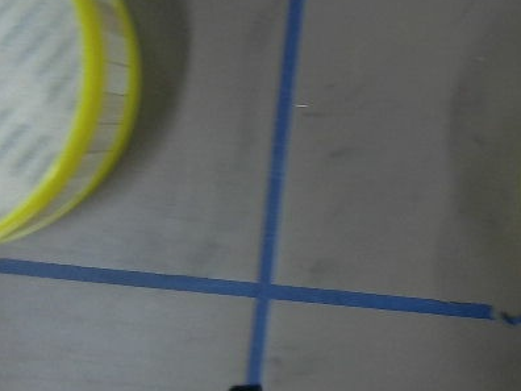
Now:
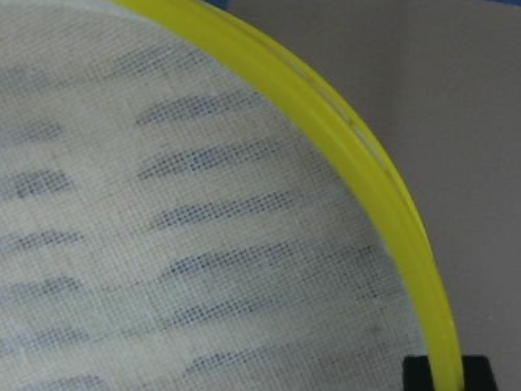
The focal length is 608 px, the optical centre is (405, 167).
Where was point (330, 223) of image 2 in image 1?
out of view
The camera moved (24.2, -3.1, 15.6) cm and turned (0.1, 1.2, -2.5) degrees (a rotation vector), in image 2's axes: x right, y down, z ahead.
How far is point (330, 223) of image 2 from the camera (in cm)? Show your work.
In image 1: out of view, so can't triangulate
Estimated depth ≈ 17.4 cm
